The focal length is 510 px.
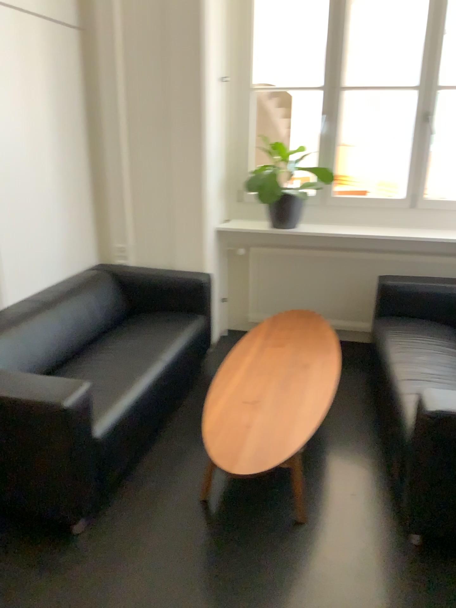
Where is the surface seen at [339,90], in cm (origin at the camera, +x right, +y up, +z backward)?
(77, 142, -347)

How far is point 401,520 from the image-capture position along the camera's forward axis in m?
2.13

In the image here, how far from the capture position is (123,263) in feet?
12.1

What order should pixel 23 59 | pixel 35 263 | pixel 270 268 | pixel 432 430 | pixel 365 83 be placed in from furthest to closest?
pixel 270 268, pixel 365 83, pixel 35 263, pixel 23 59, pixel 432 430

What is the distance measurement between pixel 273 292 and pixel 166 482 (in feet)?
6.17

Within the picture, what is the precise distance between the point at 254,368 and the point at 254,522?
75cm

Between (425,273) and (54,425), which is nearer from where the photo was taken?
(54,425)

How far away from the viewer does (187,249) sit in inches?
140

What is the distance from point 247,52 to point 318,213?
1227 mm

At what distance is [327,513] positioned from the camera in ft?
7.12

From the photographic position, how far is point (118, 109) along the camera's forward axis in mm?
3344

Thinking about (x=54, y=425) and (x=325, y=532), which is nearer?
(x=54, y=425)

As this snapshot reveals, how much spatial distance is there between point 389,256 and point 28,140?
2417 mm

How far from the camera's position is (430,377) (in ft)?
7.95

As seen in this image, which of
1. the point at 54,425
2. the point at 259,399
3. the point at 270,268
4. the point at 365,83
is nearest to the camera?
the point at 54,425

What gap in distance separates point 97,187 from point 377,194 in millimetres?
1965

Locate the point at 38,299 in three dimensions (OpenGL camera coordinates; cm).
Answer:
(-105, -1, -281)

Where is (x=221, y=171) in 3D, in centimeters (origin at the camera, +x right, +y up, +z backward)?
(-4, 88, -355)

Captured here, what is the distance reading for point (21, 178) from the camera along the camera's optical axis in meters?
2.66

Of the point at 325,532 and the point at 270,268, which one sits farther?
the point at 270,268

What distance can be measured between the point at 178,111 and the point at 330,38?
3.75 feet

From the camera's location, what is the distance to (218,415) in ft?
7.09

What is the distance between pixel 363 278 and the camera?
12.0ft
